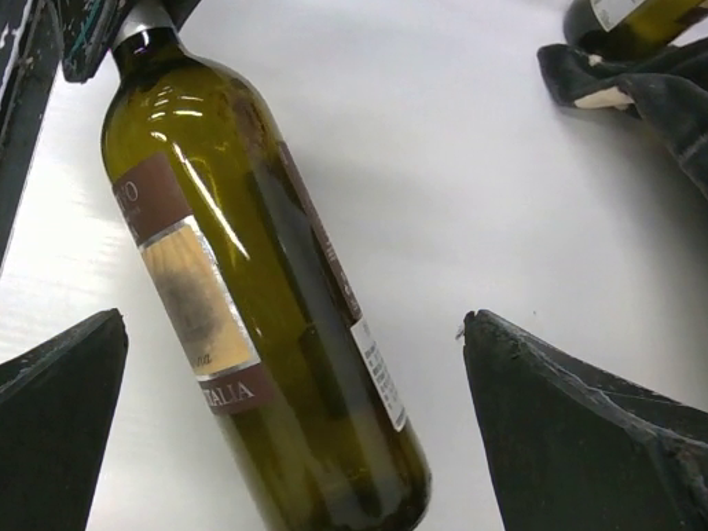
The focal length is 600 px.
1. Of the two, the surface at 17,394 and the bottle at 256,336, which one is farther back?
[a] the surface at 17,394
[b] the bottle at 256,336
b
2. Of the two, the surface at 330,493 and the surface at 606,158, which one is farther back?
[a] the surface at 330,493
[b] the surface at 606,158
b
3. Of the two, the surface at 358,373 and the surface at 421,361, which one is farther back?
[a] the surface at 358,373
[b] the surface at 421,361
b
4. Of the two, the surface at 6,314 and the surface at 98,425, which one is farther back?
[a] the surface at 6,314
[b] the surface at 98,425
a
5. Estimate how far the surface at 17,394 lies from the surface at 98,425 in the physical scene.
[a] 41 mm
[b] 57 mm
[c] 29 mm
a
